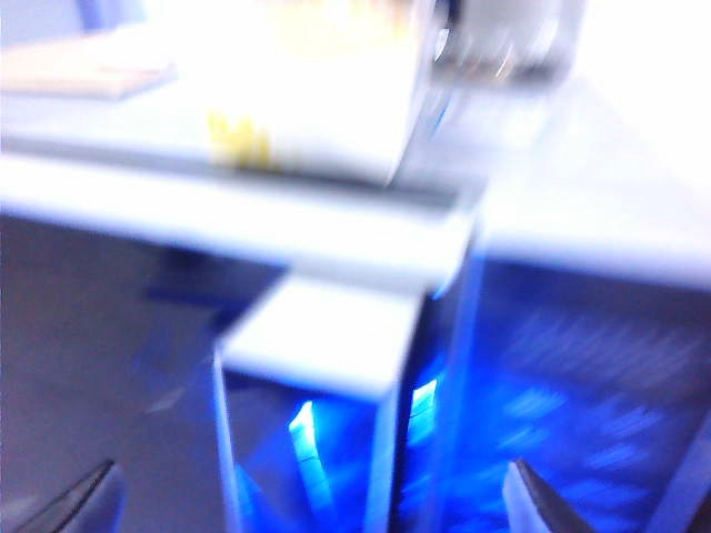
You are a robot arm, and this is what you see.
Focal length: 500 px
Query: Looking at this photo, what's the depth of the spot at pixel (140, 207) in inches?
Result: 5.7 inches.
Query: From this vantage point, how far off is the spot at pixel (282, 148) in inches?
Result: 6.2 inches.
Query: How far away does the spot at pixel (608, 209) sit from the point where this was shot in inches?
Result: 5.7 inches.
